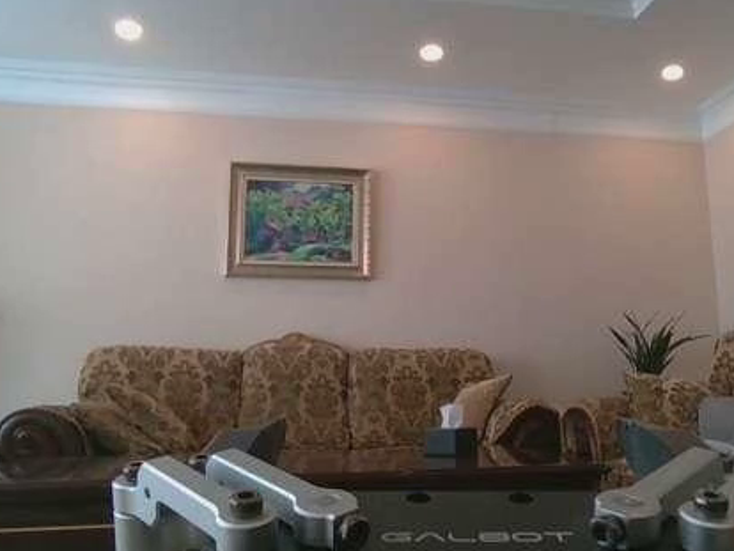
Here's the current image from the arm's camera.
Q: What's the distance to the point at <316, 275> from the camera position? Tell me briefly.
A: Close to 3.81 m.
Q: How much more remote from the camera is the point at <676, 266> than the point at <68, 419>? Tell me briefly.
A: About 1.35 m.
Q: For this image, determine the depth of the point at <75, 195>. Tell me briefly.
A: It's 3.74 m away.
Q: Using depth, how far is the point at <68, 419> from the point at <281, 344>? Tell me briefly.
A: Approximately 1.08 m.
